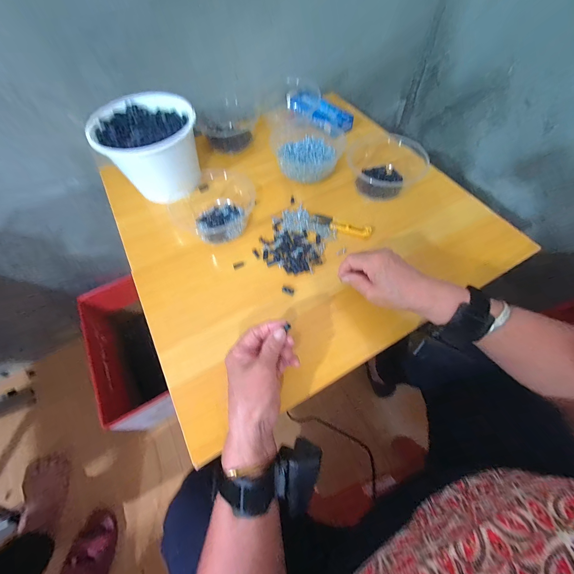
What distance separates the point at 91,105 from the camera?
18.39 inches

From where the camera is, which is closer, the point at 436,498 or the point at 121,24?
the point at 436,498

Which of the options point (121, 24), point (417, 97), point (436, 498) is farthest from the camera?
point (417, 97)

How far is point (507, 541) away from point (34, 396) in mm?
1178

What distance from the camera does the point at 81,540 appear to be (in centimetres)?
62.2

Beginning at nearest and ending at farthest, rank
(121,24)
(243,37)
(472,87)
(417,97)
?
(121,24), (243,37), (472,87), (417,97)

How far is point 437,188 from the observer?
1.572 feet

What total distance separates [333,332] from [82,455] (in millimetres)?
870

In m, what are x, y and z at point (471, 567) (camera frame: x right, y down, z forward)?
(0.123, 0.187, 0.169)

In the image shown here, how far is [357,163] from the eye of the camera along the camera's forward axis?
51.2cm

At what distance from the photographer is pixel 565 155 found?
556 millimetres

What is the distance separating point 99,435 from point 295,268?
0.84m

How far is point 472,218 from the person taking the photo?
43.7 cm

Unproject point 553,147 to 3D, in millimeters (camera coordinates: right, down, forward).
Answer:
(602, -315, 573)

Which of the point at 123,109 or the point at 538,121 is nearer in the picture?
the point at 123,109

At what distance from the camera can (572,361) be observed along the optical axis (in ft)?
0.80

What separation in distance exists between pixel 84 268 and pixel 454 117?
1.15 metres

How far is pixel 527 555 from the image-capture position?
6.25 inches

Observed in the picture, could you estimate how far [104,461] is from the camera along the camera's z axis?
73.1 cm

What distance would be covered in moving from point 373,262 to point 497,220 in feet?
0.98

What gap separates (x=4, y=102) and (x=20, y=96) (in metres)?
0.03

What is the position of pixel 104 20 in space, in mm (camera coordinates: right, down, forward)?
(-301, -441, 419)
